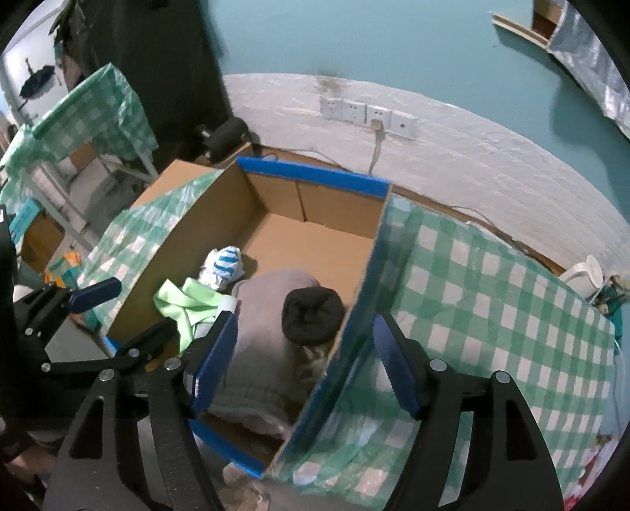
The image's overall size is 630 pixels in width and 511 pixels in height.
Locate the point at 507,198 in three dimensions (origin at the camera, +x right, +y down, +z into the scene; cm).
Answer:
(67.2, -18.7, 57.9)

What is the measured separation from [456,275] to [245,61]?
99.5 cm

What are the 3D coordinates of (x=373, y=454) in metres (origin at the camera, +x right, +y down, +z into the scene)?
(0.077, 0.224, 0.195)

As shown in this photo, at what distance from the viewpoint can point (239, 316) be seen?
27.6 cm

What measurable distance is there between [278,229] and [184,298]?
0.18 meters

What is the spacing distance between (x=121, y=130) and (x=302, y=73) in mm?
617

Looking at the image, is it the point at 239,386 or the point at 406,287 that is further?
the point at 406,287

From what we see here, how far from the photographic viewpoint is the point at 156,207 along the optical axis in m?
0.44

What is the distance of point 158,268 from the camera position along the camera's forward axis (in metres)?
0.26

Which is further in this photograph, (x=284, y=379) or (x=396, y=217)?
(x=396, y=217)

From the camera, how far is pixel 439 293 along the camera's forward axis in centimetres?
28.7

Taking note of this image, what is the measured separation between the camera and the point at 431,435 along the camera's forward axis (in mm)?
45

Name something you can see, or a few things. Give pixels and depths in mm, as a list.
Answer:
- black hat [313, 315]: 194 mm
- grey cloth [260, 338]: 216 mm

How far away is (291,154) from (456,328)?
0.98 m

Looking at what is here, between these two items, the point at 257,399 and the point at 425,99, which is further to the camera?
the point at 425,99

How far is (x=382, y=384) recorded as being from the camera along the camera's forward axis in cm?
23.7

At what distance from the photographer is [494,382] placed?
0.199 feet

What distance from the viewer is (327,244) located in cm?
35.1
